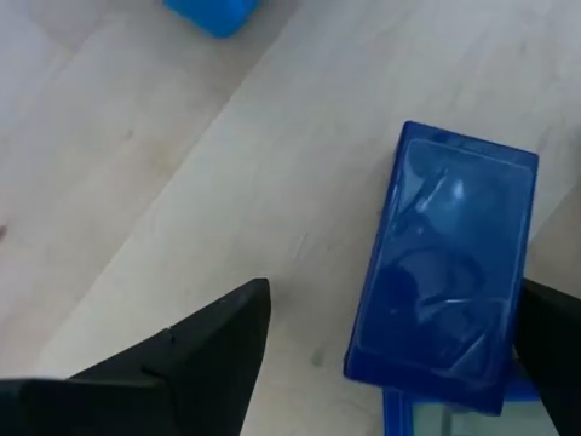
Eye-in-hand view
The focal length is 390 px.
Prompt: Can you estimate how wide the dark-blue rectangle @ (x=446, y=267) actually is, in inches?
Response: 1.3 in

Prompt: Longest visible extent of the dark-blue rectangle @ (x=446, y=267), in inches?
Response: 2.3 in

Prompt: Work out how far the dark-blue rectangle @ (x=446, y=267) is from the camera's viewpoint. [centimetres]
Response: 8.8 cm

